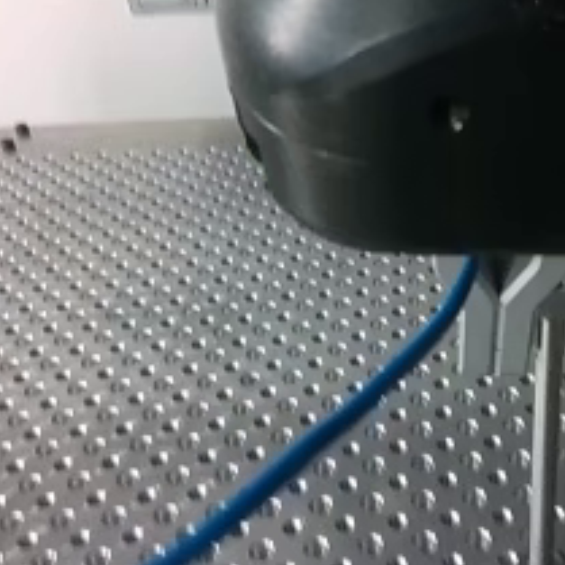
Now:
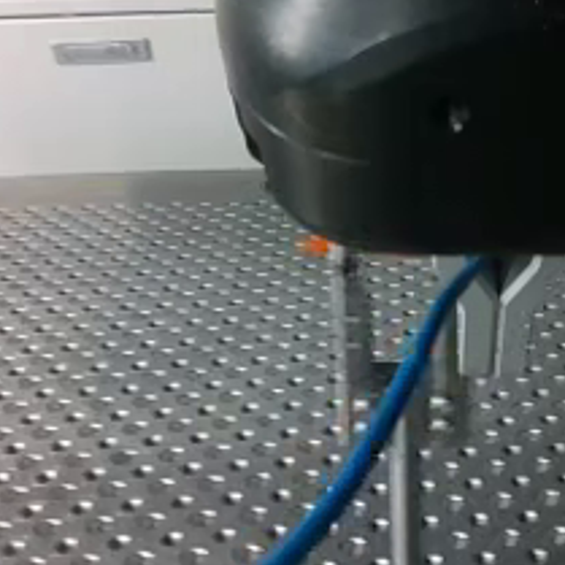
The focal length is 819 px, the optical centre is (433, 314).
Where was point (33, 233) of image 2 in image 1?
[137, 176]
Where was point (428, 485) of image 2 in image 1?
[538, 406]
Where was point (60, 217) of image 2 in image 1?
[160, 161]
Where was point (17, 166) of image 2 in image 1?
[94, 116]
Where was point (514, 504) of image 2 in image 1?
out of view
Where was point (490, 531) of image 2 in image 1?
out of view
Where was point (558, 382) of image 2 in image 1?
out of view
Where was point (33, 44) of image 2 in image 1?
out of view
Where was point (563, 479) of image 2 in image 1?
out of view
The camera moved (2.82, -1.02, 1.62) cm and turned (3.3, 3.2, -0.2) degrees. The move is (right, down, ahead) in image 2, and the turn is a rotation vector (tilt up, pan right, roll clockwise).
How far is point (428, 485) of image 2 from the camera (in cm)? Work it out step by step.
In image 1: (538, 406)
Lens distortion: small
With the camera's turn undone = (538, 406) rotated by (-3.3, -3.2, 0.2) degrees = (492, 454)
Parallax in x = 492 - 428 = 64 px
Pixels from centre = 492 - 433 = 59 px
Depth = (focal length * move right - pixels from centre * move ahead) / parallax = (819 * 2.82 - 59 * 1.62) / 64 = (2309.58 - 95.58) / 64 = 2214 / 64 = 34.6 cm
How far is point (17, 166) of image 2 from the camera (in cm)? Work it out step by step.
In image 1: (94, 116)
Lens distortion: small
With the camera's turn undone = (94, 116) rotated by (-3.3, -3.2, 0.2) degrees = (44, 160)
Parallax in x = 44 - 17 = 27 px
Pixels from centre = 44 - 433 = -389 px
Depth = (focal length * move right - pixels from centre * move ahead) / parallax = (819 * 2.82 - (-389) * 1.62) / 27 = (2309.58 - (-630.18)) / 27 = 2939.76 / 27 = 108.9 cm
